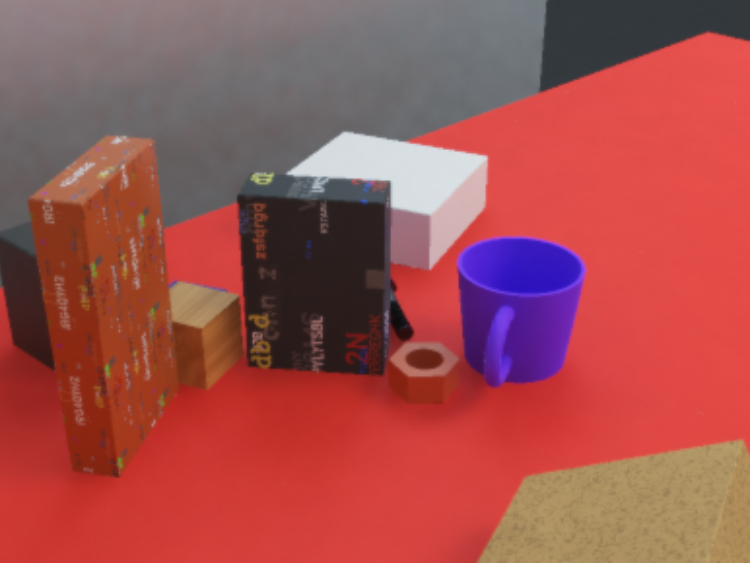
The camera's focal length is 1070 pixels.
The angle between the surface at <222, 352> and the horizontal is 90 degrees.
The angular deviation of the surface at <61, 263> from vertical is 0 degrees.
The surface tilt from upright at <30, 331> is 0 degrees.
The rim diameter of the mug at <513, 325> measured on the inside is 8 cm.
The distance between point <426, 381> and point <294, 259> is 11 cm.
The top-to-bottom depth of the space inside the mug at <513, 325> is 7 cm.
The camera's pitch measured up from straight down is 61 degrees.
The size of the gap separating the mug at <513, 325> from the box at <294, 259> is 4 cm.
